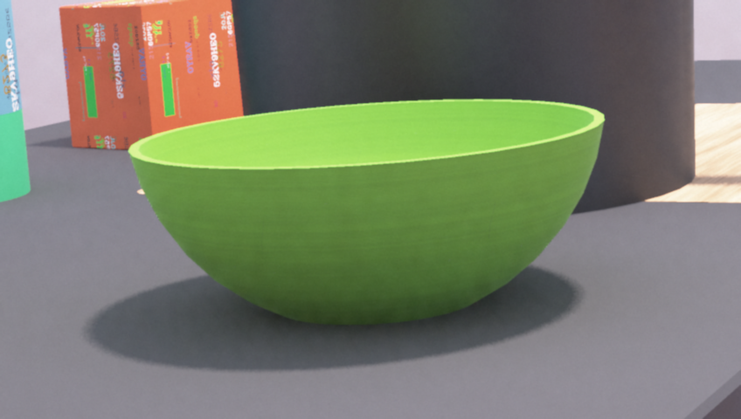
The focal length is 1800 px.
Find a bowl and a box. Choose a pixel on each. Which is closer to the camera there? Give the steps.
Bowl: pixel (373, 211), depth ≈ 50.0 cm
Box: pixel (148, 68), depth ≈ 96.8 cm
Compare the depths: 50.0 < 96.8
Closer to the camera: bowl
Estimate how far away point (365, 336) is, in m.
0.530
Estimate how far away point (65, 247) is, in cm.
70.9
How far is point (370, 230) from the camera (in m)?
0.504
